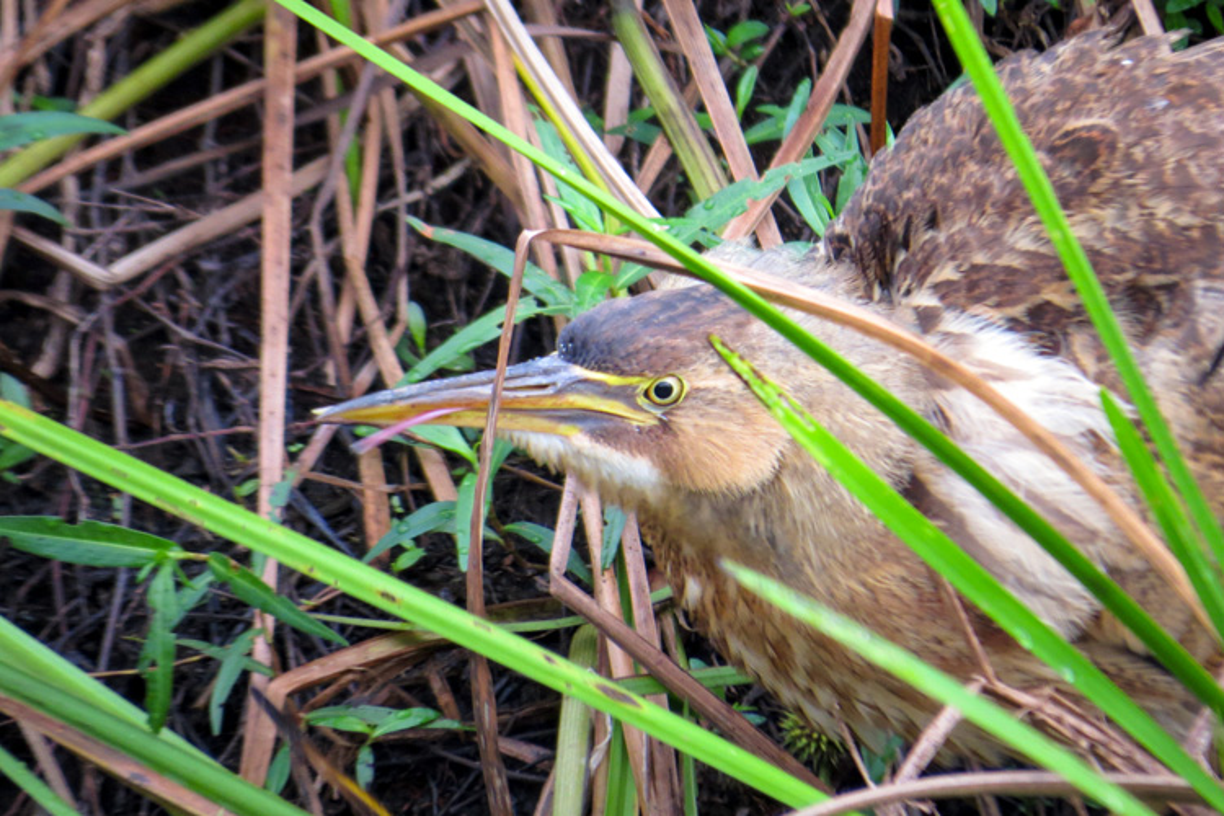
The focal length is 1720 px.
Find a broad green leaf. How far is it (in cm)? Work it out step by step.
Location: (266, 598)
Edges: (209, 560), (346, 645)
Span in pixels = √((346 − 209)² + (645 − 560)²) = 161 px
Physical span ≈ 3.6 cm
Depth = focal length × physical span ÷ span in pixels = 1720 × 3.6 ÷ 161 = 38.5 cm
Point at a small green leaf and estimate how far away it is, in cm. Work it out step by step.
Location: (498, 261)
Edges: (410, 217), (572, 299)
Span in pixels = √((572 − 410)² + (299 − 217)²) = 182 px
Physical span ≈ 4.5 cm
Depth = focal length × physical span ÷ span in pixels = 1720 × 4.5 ÷ 182 = 42.5 cm
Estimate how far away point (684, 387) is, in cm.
38.8
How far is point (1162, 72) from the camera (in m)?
0.424
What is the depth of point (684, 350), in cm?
38.5
